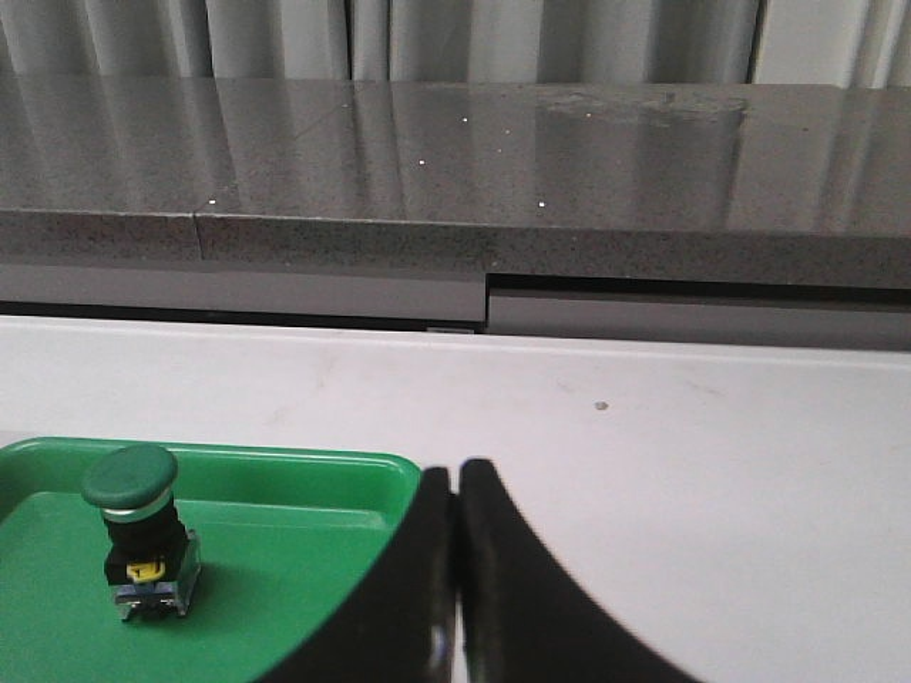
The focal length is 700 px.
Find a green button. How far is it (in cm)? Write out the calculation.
Position in the image: (131, 475)
Opposite edges: (84, 476), (175, 476)
Apparent size = 175 − 84 = 91 px
Physical size ≈ 3.7 cm
Depth = focal length × physical size ÷ apparent size = 700 × 3.7 ÷ 91 = 28.5 cm
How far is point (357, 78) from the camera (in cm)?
102.9
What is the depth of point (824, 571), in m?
0.35
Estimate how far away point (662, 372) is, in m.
0.52
